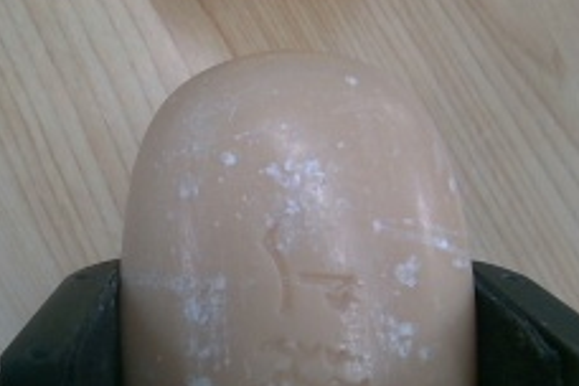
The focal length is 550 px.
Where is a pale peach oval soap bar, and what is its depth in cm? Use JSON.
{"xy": [298, 280], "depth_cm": 6.9}
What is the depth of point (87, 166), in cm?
17.7
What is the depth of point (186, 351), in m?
0.071
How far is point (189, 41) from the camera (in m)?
0.181
